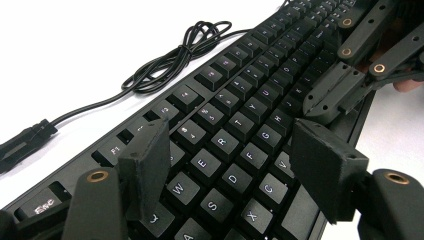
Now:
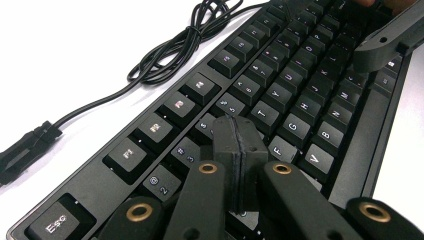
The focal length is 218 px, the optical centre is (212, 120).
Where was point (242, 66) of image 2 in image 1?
[225, 81]
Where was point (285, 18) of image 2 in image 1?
[267, 42]
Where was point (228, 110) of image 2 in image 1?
[208, 118]
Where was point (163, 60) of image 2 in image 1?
[155, 73]
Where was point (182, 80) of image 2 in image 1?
[170, 90]
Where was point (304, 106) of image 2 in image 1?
[277, 118]
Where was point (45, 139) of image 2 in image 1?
[41, 135]
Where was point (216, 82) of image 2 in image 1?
[200, 93]
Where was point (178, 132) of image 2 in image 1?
hidden
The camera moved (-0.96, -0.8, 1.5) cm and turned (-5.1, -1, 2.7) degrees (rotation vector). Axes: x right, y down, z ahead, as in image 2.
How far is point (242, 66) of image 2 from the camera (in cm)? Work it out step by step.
In image 1: (225, 81)
Lens distortion: small
With the camera's turn undone = (225, 81) rotated by (5.1, 1, -2.7) degrees = (227, 60)
Disparity in x = 227 - 242 = -15 px
Pixels from centre = 227 - 212 = 15 px
Depth = (focal length × move right - pixels from centre × move ahead) / disparity = (218 × (-0.96) - 15 × 1.5) / (-15) = (-209.28 - 22.5) / (-15) = -231.78 / (-15) = 15.5 cm
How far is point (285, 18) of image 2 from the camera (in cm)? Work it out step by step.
In image 1: (267, 42)
Lens distortion: small
With the camera's turn undone = (267, 42) rotated by (5.1, 1, -2.7) degrees = (269, 16)
Disparity in x = 269 - 285 = -16 px
Pixels from centre = 269 - 212 = 57 px
Depth = (focal length × move right - pixels from centre × move ahead) / disparity = (218 × (-0.96) - 57 × 1.5) / (-16) = (-209.28 - 85.5) / (-16) = -294.78 / (-16) = 18.4 cm
